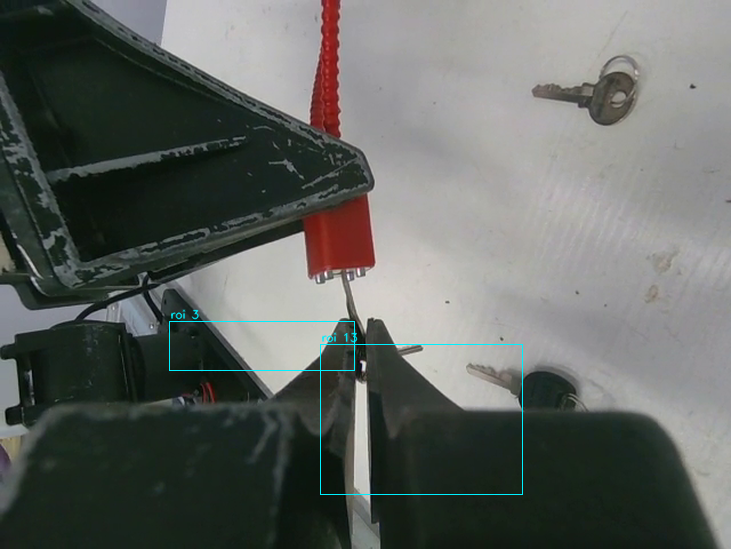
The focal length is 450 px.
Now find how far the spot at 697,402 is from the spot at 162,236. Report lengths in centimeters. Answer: roughly 18.6 centimeters
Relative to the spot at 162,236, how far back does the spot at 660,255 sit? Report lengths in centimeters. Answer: roughly 5.2 centimeters
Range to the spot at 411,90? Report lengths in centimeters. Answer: roughly 24.8 centimeters
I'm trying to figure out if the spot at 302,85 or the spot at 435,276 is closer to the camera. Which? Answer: the spot at 435,276
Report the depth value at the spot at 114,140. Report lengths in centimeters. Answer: roughly 11.2 centimeters
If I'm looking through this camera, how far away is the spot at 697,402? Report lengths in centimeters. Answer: roughly 15.8 centimeters
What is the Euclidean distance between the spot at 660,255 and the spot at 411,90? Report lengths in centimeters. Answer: roughly 15.3 centimeters
